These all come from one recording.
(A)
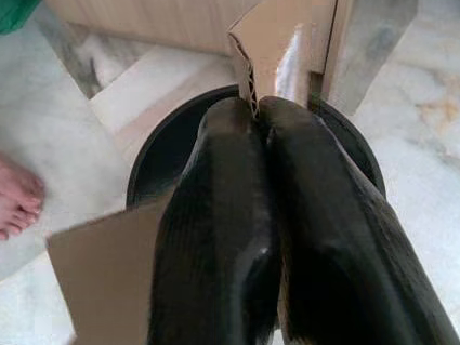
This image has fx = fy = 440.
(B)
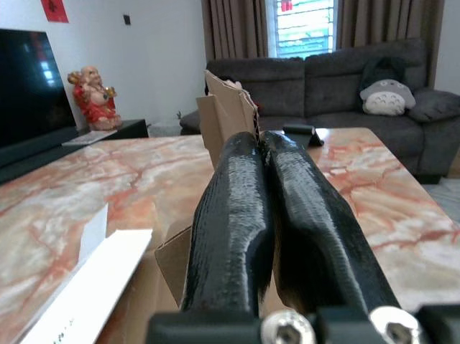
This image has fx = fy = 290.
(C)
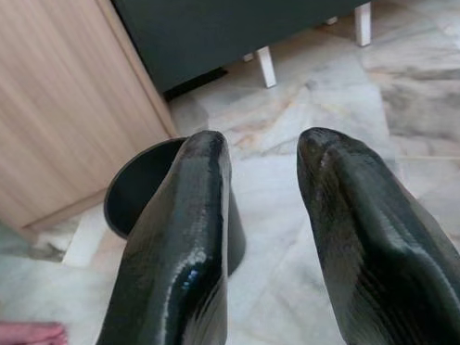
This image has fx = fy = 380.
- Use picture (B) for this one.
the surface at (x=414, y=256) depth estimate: 31.3 centimetres
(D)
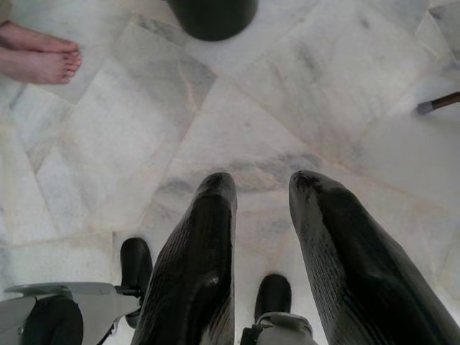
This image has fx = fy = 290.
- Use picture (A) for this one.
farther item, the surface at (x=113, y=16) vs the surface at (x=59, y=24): the surface at (x=59, y=24)
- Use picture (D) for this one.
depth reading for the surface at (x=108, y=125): 77.8 centimetres
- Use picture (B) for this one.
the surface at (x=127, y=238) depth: 34.4 centimetres
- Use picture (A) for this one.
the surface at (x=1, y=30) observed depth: 98.2 centimetres
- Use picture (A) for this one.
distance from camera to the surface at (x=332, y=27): 65.5 centimetres
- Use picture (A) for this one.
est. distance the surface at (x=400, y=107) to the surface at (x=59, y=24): 76.9 centimetres
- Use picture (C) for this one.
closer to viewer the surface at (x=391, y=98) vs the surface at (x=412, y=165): the surface at (x=412, y=165)
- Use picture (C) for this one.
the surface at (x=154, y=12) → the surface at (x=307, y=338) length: 89.5 centimetres
